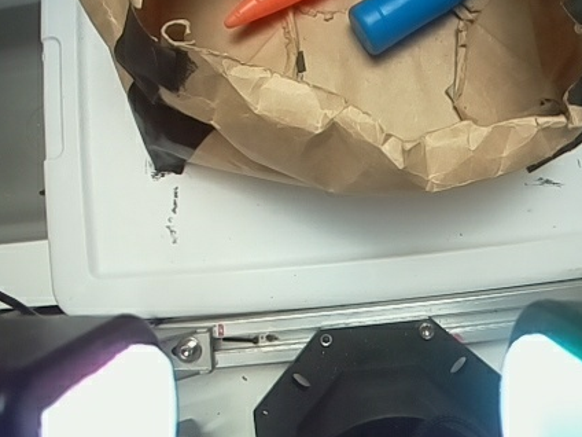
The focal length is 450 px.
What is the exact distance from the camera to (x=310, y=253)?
29.3cm

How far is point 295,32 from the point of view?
28.9cm

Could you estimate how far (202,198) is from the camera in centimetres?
29.7

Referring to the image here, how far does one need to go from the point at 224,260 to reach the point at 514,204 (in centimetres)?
19.2

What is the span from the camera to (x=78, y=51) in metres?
0.302

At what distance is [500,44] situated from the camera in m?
0.278

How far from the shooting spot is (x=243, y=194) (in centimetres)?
29.5

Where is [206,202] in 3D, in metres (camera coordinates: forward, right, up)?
(0.297, -0.055, 0.010)

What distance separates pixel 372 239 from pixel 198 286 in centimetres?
11.5

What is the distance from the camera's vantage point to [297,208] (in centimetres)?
29.3

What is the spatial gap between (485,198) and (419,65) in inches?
3.82

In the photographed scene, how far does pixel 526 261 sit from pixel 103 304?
0.902ft

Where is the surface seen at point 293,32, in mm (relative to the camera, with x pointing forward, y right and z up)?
(289, 1, 122)

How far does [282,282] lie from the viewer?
0.294m

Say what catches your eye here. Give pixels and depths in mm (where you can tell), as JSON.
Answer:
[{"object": "white tray", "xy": [358, 245], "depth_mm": 291}, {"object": "brown paper basin", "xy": [317, 121]}]
